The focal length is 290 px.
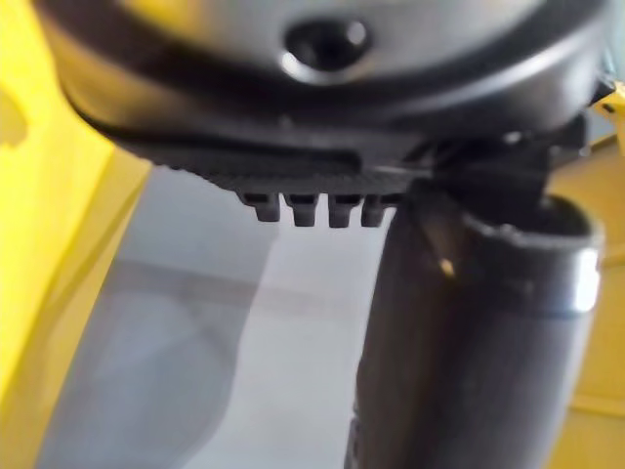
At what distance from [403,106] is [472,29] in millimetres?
13

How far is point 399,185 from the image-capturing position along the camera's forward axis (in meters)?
0.07

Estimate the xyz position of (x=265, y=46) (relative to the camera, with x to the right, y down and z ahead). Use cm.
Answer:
(-0.9, -2.9, 4.2)

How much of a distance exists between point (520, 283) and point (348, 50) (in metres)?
0.04

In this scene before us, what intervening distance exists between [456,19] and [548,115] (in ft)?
0.07

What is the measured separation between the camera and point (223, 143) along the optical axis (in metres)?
0.05

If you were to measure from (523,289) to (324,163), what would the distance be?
39 millimetres

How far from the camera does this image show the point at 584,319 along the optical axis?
0.143ft

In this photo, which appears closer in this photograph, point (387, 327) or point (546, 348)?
point (546, 348)

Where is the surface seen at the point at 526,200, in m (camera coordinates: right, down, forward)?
(0.034, -0.008, 0.050)

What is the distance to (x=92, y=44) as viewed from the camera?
1.65 inches

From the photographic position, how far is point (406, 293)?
58 mm

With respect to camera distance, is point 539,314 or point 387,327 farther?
point 387,327

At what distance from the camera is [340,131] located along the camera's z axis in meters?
0.05

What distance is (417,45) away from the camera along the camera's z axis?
0.04 meters

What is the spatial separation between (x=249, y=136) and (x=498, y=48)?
0.129 ft

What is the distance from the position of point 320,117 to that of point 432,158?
0.87 inches

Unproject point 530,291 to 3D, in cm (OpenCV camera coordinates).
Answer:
(3.1, 0.6, 4.3)

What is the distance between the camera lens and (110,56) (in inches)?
1.67

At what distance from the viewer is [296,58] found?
0.142 ft
